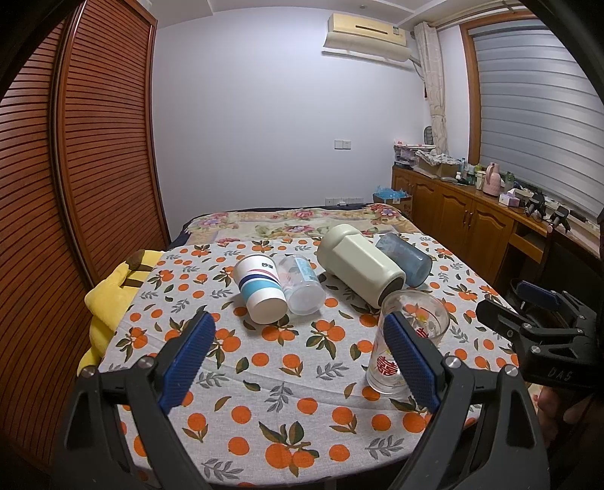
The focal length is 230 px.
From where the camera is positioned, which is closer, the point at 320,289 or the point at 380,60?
the point at 320,289

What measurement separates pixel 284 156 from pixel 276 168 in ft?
0.431

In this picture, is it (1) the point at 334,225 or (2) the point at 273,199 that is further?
(2) the point at 273,199

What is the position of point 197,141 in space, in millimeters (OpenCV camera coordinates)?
(-961, -1018, 1847)

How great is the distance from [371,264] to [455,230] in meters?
1.567

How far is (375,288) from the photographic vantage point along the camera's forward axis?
296mm

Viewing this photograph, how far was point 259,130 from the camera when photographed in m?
1.908

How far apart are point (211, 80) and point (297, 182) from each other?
52.84 inches

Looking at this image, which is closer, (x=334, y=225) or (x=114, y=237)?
(x=114, y=237)

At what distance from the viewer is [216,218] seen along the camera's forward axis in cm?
137.3

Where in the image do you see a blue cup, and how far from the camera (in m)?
(405, 258), 0.361 m

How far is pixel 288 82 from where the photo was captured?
1.723m

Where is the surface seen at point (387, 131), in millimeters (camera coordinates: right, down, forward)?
(909, -1243, 2074)

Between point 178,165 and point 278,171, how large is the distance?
99.0cm

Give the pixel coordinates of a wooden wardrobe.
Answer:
[76,150]

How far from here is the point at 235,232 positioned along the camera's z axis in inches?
47.31

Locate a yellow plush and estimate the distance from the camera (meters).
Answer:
[110, 297], 0.411 meters

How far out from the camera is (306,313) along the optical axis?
1.034 ft

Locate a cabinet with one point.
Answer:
(472, 214)

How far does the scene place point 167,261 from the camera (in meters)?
0.441

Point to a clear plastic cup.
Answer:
(302, 284)

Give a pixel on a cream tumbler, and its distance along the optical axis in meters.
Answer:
(358, 269), 0.320 meters

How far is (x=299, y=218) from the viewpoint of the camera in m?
1.413
